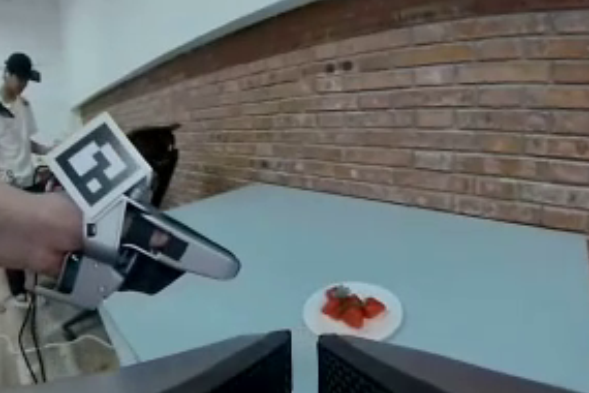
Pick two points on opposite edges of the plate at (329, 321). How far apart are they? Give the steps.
Actual size ≈ 15.4 cm
Edges: (304, 304), (403, 315)
Apparent size = √((403 − 304)² + (315 − 304)²) = 100 px
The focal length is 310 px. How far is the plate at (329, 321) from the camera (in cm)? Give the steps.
Distance from the camera = focal length × actual size / apparent size = 310 × 15.4 / 100 = 47.7 cm
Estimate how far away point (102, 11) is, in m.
1.933
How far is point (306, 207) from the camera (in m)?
0.962
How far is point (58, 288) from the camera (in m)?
0.218
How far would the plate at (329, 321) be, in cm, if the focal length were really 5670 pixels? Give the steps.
Distance from the camera = focal length × actual size / apparent size = 5670 × 15.4 / 100 = 873.2 cm
